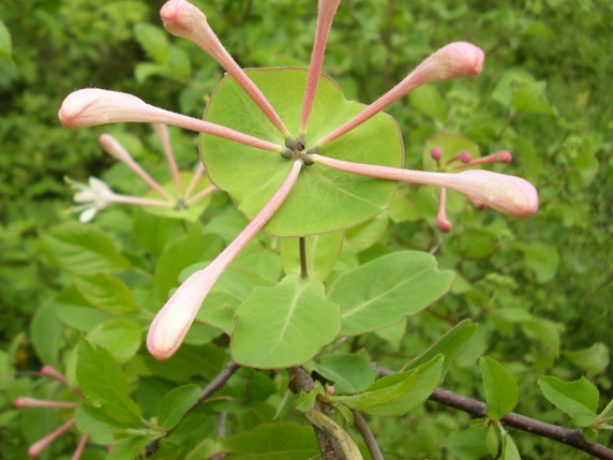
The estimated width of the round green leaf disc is 4 centimeters.
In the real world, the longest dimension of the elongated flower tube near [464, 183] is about 4 centimeters.
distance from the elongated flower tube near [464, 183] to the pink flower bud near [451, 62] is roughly 2 centimeters
